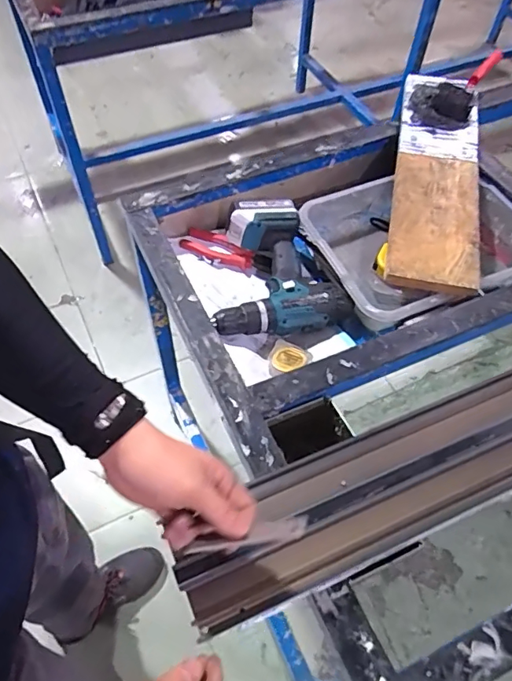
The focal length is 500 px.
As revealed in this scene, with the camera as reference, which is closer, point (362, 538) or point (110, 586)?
point (362, 538)

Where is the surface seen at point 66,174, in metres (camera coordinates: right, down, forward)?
(-0.868, -0.748, 2.203)

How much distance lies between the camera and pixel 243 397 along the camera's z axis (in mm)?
632

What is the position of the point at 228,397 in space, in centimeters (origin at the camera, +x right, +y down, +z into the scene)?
(-3.9, 7.3, 63.2)

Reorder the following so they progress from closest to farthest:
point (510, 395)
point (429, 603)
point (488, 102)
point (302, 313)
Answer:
1. point (510, 395)
2. point (302, 313)
3. point (488, 102)
4. point (429, 603)

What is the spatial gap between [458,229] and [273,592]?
0.631m

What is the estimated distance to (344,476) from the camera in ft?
1.790

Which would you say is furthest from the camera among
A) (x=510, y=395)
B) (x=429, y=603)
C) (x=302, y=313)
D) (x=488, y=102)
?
(x=429, y=603)

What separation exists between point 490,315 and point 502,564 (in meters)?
0.916

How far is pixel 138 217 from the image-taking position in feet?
2.674

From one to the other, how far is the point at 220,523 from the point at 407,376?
1.343m

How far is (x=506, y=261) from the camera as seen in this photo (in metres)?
0.888

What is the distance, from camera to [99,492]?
1357 millimetres

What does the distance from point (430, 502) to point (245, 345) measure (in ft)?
1.149

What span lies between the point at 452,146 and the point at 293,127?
1.589m

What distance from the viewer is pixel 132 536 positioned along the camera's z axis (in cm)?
130.9

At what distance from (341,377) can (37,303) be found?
0.400 metres

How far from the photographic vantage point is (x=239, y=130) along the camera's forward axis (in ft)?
7.581

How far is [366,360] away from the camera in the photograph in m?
0.674

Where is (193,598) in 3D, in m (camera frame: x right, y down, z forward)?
(-0.062, 0.246, 0.463)

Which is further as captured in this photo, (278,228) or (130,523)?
(130,523)

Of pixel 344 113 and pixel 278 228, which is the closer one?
pixel 278 228

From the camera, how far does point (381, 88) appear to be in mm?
2253
